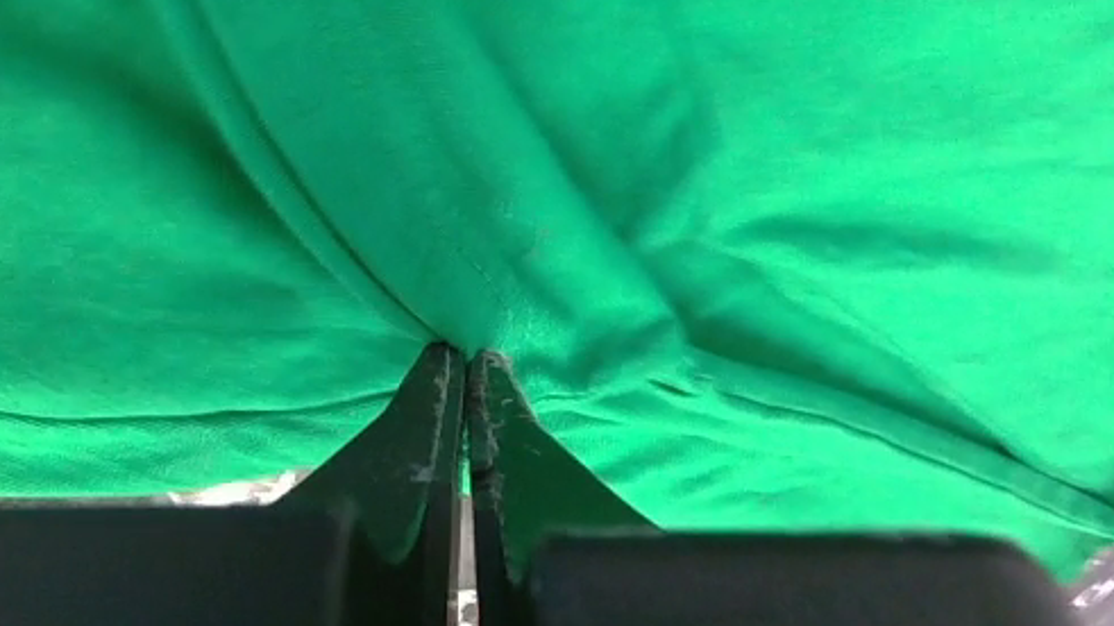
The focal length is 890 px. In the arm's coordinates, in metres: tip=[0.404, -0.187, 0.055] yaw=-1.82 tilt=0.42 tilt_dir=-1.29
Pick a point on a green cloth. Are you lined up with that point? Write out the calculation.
Green cloth: pixel (727, 64)
Spot straight below the gripper: (432, 300)
Gap right in the picture ~ 0.067 m
Gap up in the picture ~ 0.029 m
Picture right, in the arm's axes = (cos(yaw), sin(yaw)) = (cos(-1.82), sin(-1.82)) = (-0.247, -0.969)
Picture up, in the arm's axes = (-sin(yaw), cos(yaw)) = (0.969, -0.247)
Move = gap right * picture right + gap up * picture up = 0.067 * (-0.247, -0.969) + 0.029 * (0.969, -0.247) = (0.012, -0.072) m
Target = tip + move = (0.404, -0.187) + (0.012, -0.072) = (0.416, -0.259) m
Length of the move = sqrt(0.012**2 + (-0.072)**2) = 0.073 m
Lined up (within 0.02 m)? 0.073 >= 0.02, so no
